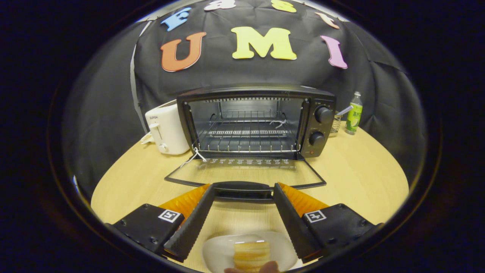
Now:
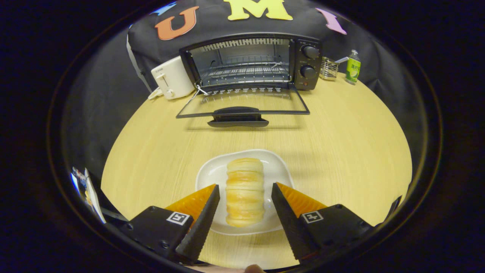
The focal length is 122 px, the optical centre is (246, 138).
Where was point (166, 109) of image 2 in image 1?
[159, 163]
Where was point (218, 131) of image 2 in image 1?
[218, 205]
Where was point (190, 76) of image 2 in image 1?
[186, 134]
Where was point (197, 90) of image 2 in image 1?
[195, 153]
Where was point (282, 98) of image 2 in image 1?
[288, 171]
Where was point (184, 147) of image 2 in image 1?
hidden
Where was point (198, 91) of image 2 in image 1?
[196, 154]
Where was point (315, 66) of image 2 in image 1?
[324, 132]
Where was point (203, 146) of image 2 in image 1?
hidden
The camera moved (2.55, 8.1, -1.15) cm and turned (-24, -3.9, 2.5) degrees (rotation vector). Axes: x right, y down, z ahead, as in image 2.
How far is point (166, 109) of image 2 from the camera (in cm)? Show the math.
Same point in image 1: (159, 163)
Lens distortion: too large to triangulate
Depth ~ 34.8 cm
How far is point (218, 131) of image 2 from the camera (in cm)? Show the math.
Same point in image 1: (218, 205)
Lens distortion: too large to triangulate
Depth ~ 25.1 cm
